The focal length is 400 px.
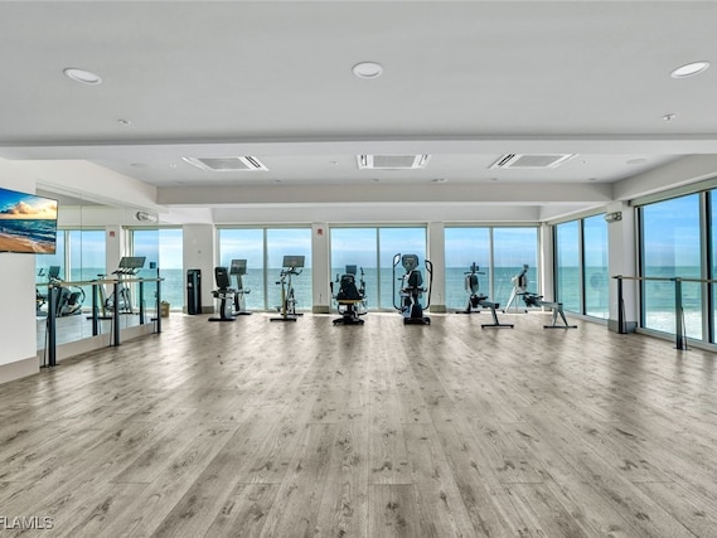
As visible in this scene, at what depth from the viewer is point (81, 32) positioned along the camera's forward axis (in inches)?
90.8

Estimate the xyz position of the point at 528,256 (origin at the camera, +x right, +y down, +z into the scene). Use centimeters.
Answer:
(469, -35, 1090)

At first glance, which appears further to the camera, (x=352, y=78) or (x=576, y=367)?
(x=576, y=367)

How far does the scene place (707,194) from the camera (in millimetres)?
5637

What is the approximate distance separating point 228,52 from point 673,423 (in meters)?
4.06

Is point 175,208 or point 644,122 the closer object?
point 644,122

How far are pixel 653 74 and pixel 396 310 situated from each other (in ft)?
27.6

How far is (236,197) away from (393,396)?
18.1 feet

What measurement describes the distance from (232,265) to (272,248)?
1.19m

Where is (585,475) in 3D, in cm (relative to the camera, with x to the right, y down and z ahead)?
(128, 117, 223)

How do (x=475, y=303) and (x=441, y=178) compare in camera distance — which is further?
(x=475, y=303)

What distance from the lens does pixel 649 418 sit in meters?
3.04

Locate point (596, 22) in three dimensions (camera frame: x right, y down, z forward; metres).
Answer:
(1.33, -1.37, 2.19)

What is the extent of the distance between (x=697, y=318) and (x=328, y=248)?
7.59 meters

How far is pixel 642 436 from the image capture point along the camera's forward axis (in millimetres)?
2728

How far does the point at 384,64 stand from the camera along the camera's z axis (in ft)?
8.76

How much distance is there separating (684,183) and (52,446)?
25.8 feet

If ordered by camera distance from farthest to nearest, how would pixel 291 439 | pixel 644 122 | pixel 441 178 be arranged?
pixel 441 178 → pixel 644 122 → pixel 291 439

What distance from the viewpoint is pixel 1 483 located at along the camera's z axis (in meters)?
2.28

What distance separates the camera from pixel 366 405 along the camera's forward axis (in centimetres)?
346

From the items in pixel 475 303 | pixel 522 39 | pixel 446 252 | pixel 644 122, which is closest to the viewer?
pixel 522 39

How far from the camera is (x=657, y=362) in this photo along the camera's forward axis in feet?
16.1

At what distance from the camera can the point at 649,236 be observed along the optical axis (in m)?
6.98
